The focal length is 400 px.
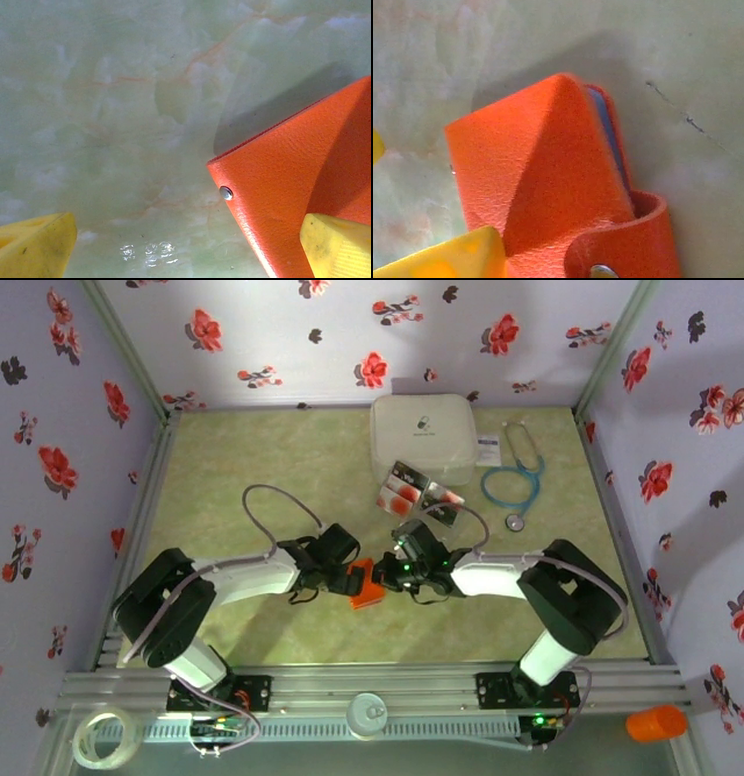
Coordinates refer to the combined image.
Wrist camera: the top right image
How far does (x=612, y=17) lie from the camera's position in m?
0.10

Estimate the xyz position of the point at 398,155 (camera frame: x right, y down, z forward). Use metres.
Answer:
(-0.079, 0.009, 0.196)

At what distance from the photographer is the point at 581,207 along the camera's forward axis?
0.10m

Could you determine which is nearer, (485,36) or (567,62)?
(567,62)

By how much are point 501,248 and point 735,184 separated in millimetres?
70

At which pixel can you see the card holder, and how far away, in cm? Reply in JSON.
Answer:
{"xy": [539, 180], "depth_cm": 10.9}

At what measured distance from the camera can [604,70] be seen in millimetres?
104

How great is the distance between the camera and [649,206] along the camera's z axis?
97 mm

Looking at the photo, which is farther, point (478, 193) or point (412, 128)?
point (412, 128)

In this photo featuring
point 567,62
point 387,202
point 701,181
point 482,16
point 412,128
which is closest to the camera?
point 701,181

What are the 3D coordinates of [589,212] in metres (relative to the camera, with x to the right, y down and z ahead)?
(0.008, 0.019, 0.100)

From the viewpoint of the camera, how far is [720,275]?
0.296ft

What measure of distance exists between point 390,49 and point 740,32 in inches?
6.11

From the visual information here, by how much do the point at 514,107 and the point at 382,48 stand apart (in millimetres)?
110

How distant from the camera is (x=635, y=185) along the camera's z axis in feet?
0.34

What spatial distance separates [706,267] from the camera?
0.304ft

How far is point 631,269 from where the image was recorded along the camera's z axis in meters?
0.09

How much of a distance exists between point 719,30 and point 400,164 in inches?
6.43
